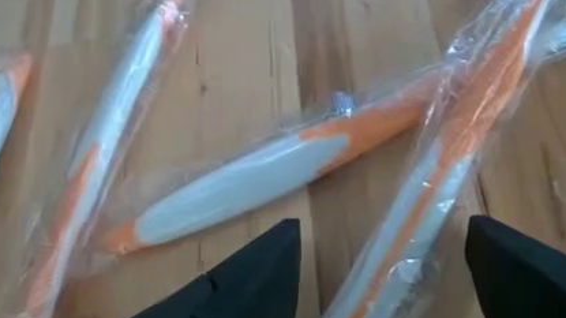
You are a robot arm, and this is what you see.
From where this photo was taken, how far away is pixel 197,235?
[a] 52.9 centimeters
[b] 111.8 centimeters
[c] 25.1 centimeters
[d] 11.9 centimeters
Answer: d
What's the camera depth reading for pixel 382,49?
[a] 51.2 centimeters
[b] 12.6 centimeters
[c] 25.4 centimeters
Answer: b
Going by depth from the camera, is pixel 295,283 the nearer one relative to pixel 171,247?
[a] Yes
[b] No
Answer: a
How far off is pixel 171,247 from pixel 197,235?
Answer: 0.7 centimeters
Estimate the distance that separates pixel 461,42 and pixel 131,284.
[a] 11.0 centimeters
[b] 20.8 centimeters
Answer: a
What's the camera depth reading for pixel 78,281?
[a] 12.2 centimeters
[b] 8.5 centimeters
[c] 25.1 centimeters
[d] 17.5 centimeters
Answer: a
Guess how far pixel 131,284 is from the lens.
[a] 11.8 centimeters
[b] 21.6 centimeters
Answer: a
